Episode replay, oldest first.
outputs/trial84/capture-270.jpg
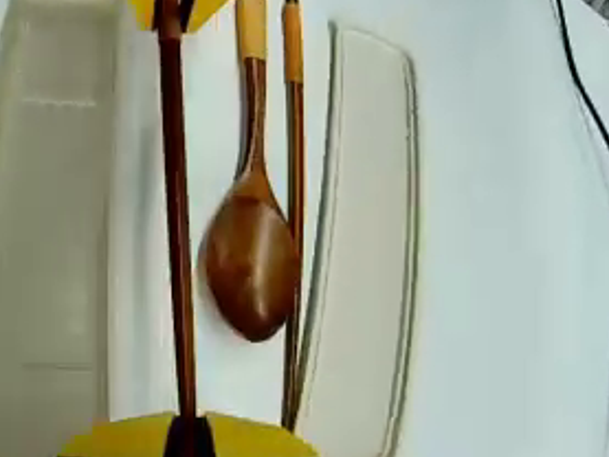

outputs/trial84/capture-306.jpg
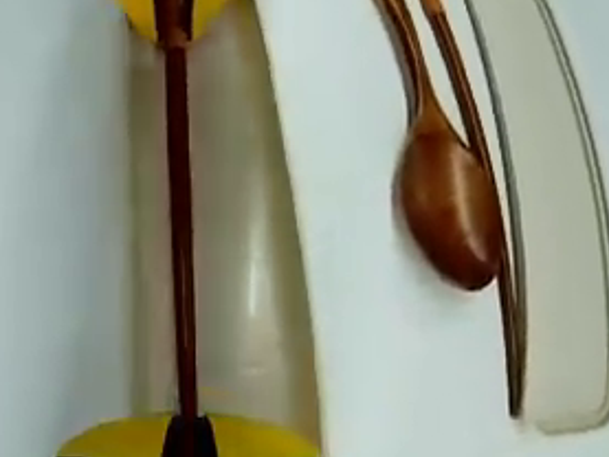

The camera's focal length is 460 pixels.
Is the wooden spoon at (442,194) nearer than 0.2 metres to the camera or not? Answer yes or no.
yes
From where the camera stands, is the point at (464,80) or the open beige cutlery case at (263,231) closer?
the open beige cutlery case at (263,231)
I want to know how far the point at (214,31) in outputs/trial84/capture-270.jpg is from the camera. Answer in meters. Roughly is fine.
0.22 metres
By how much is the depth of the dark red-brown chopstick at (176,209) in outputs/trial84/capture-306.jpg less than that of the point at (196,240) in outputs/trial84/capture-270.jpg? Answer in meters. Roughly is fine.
0.04 metres
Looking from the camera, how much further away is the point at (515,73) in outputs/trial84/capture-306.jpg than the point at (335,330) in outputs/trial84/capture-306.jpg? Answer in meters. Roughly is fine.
0.05 metres
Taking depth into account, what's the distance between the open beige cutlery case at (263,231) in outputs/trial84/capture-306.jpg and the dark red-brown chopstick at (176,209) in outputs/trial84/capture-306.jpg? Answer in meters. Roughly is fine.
0.03 metres
